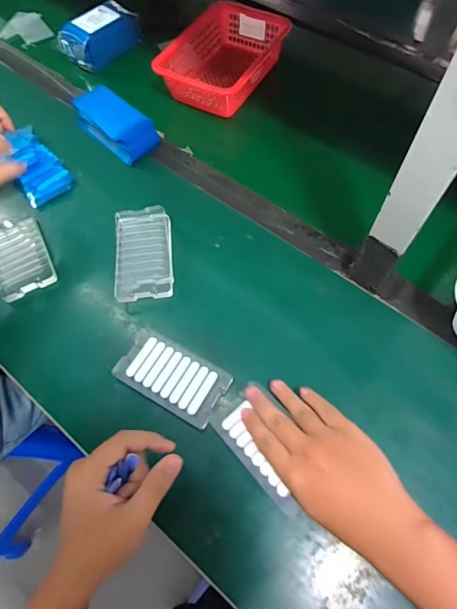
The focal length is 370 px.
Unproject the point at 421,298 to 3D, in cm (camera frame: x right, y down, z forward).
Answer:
(24.3, -0.8, 45.6)

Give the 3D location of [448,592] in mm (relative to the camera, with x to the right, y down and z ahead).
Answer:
(156, 204, 258)

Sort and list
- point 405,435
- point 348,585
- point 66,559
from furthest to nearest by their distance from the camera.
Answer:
point 405,435, point 348,585, point 66,559

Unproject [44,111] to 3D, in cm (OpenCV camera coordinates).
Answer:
(-29.5, -31.2, 61.5)

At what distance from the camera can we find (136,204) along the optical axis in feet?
1.798

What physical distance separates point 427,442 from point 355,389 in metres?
0.089

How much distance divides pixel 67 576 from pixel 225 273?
337mm

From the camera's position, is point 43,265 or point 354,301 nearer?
point 354,301

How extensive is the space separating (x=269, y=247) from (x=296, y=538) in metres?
0.334

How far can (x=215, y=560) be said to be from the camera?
1.167 ft

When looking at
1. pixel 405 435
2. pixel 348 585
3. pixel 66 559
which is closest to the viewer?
pixel 66 559

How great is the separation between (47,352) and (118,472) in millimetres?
218

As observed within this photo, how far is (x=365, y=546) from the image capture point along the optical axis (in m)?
0.289

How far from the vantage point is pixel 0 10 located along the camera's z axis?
0.894 m

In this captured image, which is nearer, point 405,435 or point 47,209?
point 405,435

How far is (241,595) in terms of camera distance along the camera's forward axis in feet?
1.143

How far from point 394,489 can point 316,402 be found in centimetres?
10.4

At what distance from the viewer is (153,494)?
12.38 inches

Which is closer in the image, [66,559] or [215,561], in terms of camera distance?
[66,559]

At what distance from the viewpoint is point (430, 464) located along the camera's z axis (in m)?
0.376

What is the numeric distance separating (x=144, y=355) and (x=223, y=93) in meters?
0.435

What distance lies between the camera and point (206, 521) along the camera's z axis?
1.196ft

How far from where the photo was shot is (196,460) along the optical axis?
38.9 cm
